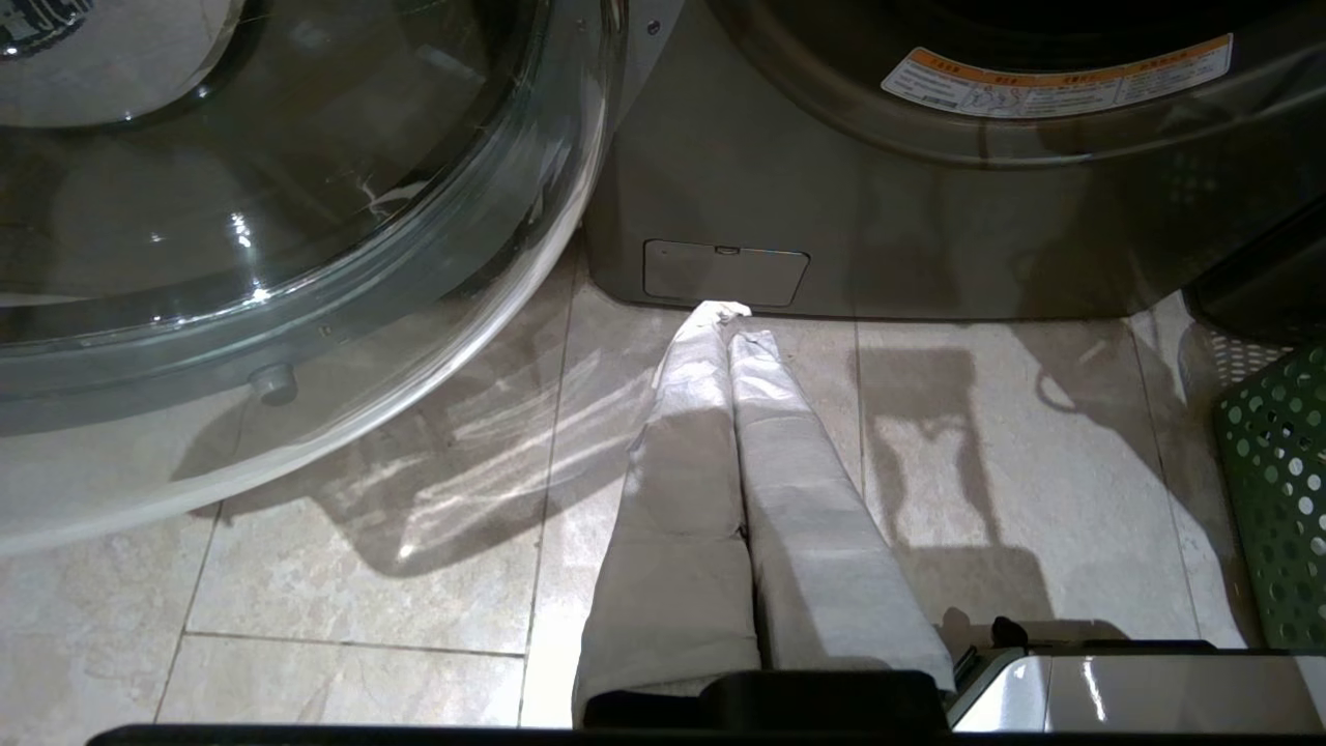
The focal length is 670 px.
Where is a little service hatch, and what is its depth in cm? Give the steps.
Position in the image: (725, 274)
Endpoints: (643, 268), (800, 282)
Apparent size = sqrt((800 - 643)^2 + (282 - 268)^2) = 158 px
Physical size ≈ 16.2 cm
Distance from the camera = focal length * physical size / apparent size = 670 * 16.2 / 158 = 68.7 cm
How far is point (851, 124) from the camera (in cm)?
48.5
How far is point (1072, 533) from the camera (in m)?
0.686
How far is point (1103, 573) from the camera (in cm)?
67.1
